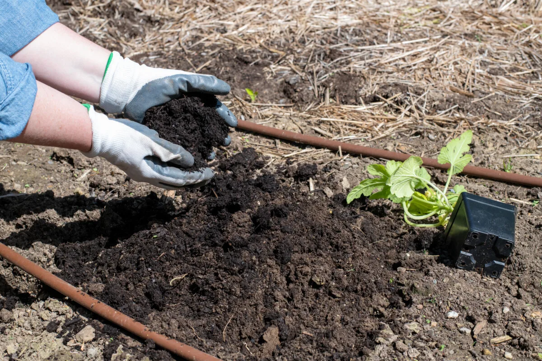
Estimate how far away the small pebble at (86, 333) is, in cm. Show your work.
Edges: (78, 341), (94, 328)
Physical size ≈ 10.8 cm
Size in pixels = √((94 − 78)² + (341 − 328)²) = 21 px
Focal length ≈ 430 px
Distance = focal length × physical size / size in pixels = 430 × 10.8 / 21 = 221.1 cm
